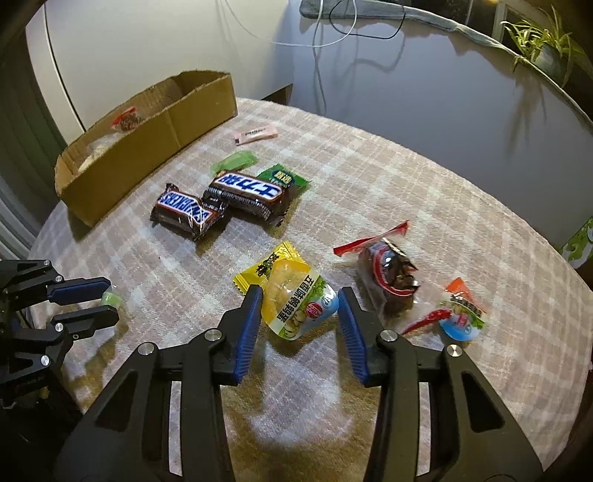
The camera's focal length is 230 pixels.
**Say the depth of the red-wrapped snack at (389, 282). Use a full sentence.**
In this image, the depth of the red-wrapped snack at (389, 282) is roughly 11.2 centimeters.

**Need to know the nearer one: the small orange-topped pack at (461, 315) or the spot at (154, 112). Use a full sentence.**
In the depth comparison of the small orange-topped pack at (461, 315) and the spot at (154, 112), the closer one is the small orange-topped pack at (461, 315).

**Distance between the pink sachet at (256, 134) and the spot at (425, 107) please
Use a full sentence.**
The distance from the pink sachet at (256, 134) to the spot at (425, 107) is 51.5 centimeters.

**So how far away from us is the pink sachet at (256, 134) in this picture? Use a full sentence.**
The pink sachet at (256, 134) is at a depth of 23.8 centimeters.

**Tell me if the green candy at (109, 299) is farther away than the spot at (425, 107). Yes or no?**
No.

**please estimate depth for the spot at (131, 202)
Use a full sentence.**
The camera is separated from the spot at (131, 202) by 19.6 centimeters.

